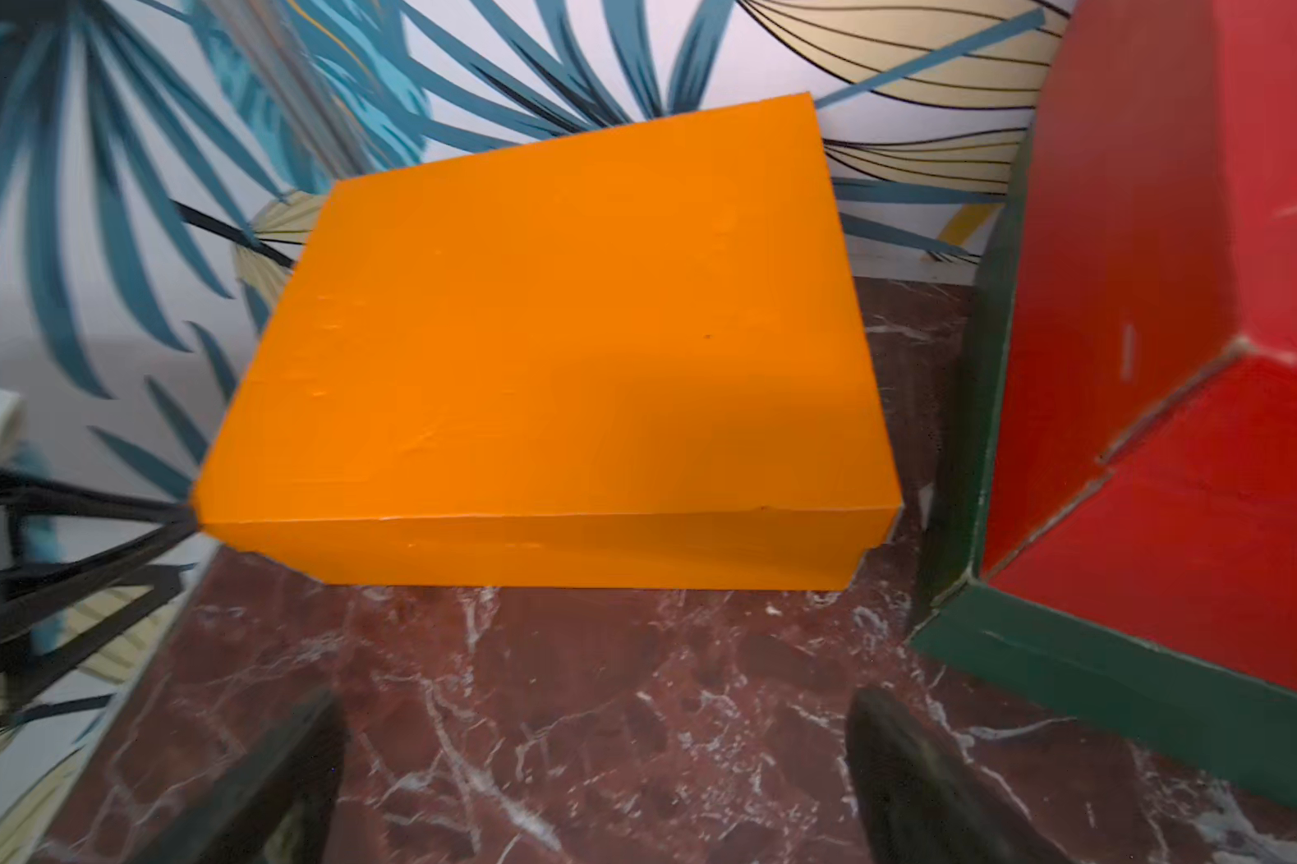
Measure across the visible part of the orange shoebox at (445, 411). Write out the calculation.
Physical size ≈ 33.6 cm
Edges: (209, 456), (862, 332)
Size in pixels = sqrt((862 - 209)^2 + (456 - 332)^2) = 665 px
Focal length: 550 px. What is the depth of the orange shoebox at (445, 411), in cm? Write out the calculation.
Depth = focal length * physical size / size in pixels = 550 * 33.6 / 665 = 27.8 cm
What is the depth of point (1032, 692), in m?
0.248
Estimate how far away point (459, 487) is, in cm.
25.3
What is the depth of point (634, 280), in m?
0.292
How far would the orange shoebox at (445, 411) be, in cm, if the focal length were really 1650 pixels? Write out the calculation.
Depth = focal length * physical size / size in pixels = 1650 * 33.6 / 665 = 83.4 cm
